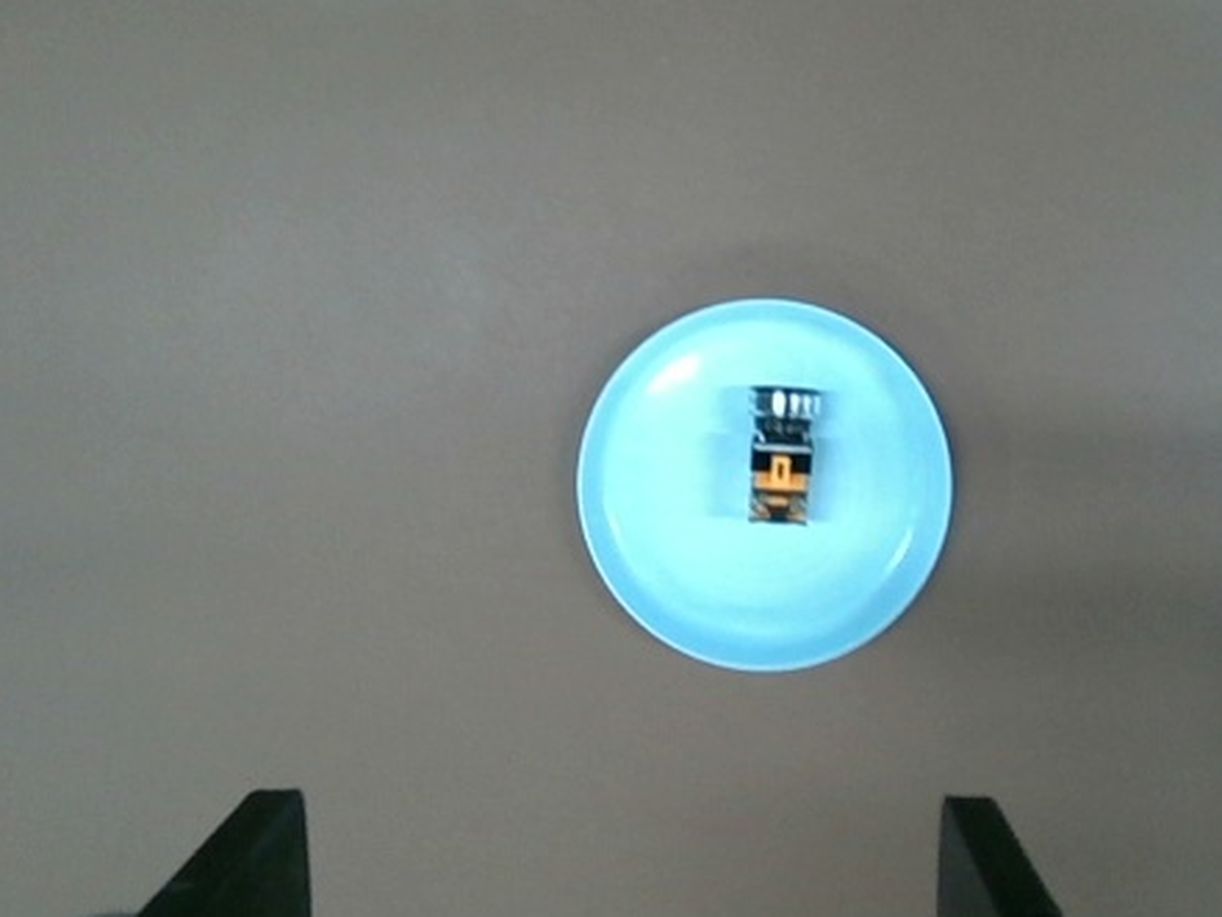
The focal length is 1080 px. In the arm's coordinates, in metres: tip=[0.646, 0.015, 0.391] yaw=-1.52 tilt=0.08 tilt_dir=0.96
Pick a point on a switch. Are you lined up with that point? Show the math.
Switch: at (782, 452)
Where the gripper would land: (721, 541)
Gap right in the picture ≈ 0.031 m
Gap up in the picture ≈ 0.045 m
Picture right, in the arm's axes = (cos(yaw), sin(yaw)) = (cos(-1.52), sin(-1.52)) = (0.051, -0.999)
Picture up, in the arm's axes = (-sin(yaw), cos(yaw)) = (0.999, 0.051)
Move = gap right × picture right + gap up × picture up = 0.031 × (0.051, -0.999) + 0.045 × (0.999, 0.051) = (0.047, -0.029) m
Goal = tip + move = (0.646, 0.015) + (0.047, -0.029) = (0.693, -0.014) m
Length of the move = √(0.047² + (-0.029)²) = 0.055 m
Lined up (within 0.02 m)? 0.055 ≥ 0.02, so no
